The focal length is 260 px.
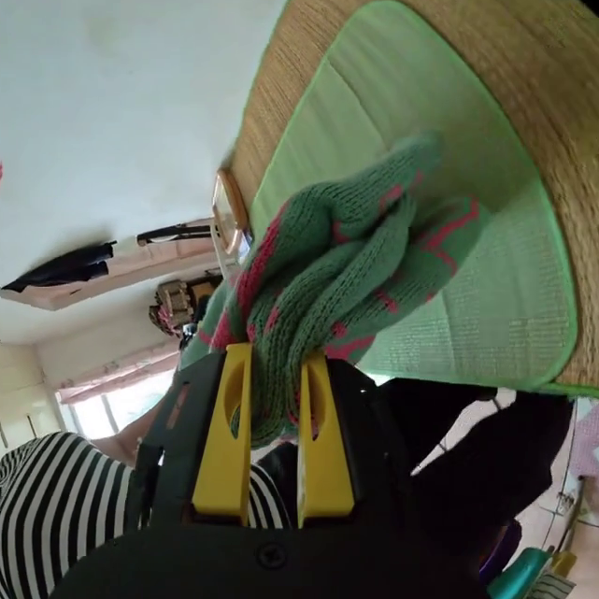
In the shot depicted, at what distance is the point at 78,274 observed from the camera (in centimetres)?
130.6

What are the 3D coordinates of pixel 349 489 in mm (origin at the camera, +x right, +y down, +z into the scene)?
(15, 48, 56)

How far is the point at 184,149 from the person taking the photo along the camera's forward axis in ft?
3.258

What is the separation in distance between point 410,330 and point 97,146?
3.905ft

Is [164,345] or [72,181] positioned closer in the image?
[72,181]

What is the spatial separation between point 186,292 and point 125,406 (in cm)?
214.4

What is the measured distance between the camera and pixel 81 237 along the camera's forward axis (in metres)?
1.202

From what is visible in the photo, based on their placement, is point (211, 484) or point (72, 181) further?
point (72, 181)

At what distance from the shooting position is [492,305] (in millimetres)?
336

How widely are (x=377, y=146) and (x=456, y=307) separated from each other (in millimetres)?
307

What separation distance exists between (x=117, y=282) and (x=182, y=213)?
1347mm

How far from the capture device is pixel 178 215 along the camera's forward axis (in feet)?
4.980

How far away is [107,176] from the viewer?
0.913 meters

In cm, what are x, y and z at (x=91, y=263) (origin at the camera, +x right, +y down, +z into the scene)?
(-126.0, -28.9, 130.9)

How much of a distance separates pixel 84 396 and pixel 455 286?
4.245 m

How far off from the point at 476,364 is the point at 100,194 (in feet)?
4.921

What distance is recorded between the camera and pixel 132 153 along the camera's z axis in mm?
870

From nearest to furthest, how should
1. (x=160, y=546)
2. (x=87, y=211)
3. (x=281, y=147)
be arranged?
(x=160, y=546), (x=281, y=147), (x=87, y=211)

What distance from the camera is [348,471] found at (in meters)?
0.061

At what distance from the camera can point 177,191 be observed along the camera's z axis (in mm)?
1263

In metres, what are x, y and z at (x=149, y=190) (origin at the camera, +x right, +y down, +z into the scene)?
(-0.723, -0.582, 1.150)

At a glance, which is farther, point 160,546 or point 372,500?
point 372,500

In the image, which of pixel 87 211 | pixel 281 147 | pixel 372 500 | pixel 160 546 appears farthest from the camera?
pixel 87 211
